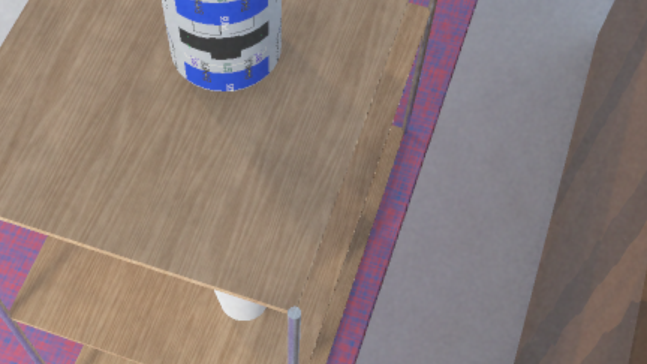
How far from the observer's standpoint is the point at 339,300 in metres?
1.14

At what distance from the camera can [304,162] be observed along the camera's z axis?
66.0cm

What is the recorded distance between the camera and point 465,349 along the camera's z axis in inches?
75.19

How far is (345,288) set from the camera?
1151mm

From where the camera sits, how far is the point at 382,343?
1908mm

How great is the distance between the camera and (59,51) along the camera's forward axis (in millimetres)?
700

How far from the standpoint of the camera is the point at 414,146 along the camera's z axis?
4.148 feet
